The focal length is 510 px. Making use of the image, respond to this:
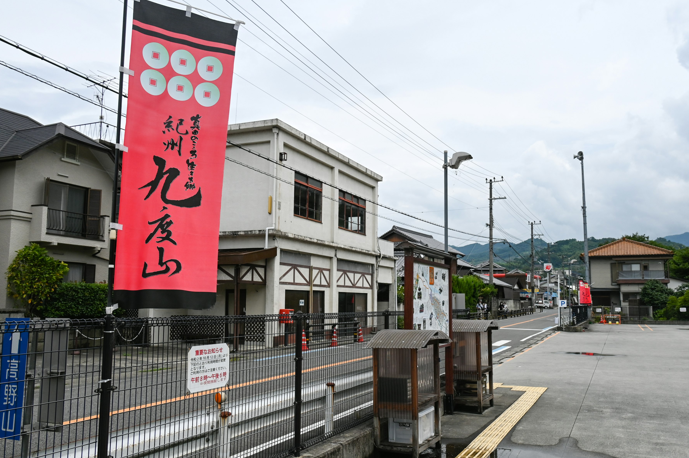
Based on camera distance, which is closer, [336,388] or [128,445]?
[128,445]

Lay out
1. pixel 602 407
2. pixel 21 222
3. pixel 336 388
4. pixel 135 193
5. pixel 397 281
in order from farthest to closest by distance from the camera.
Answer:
1. pixel 397 281
2. pixel 21 222
3. pixel 602 407
4. pixel 336 388
5. pixel 135 193

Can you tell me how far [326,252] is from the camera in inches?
1019

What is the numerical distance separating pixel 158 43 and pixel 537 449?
22.8 feet

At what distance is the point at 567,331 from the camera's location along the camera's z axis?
3435cm

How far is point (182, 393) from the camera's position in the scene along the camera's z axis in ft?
14.0

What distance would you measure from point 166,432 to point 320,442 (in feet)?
7.96

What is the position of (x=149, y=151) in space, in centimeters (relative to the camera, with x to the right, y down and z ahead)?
(-189, -76, 497)

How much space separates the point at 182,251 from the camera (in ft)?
16.7

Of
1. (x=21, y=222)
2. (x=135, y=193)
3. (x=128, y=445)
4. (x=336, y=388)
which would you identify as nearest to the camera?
(x=128, y=445)

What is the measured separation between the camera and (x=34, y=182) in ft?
69.6

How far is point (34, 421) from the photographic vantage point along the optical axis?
500 cm

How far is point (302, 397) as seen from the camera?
6.01 metres

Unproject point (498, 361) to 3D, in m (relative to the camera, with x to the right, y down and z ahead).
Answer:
(5.32, 4.61, 17.80)

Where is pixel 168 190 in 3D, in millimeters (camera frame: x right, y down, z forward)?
(-1737, -377, 5062)

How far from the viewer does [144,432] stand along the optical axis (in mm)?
3854

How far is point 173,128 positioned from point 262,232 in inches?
668

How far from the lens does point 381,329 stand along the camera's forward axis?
26.4ft

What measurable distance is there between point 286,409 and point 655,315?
180 ft

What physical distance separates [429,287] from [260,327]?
352 centimetres

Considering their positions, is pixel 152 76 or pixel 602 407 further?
pixel 602 407

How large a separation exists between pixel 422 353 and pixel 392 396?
0.76 m

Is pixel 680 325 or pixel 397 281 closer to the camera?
pixel 397 281
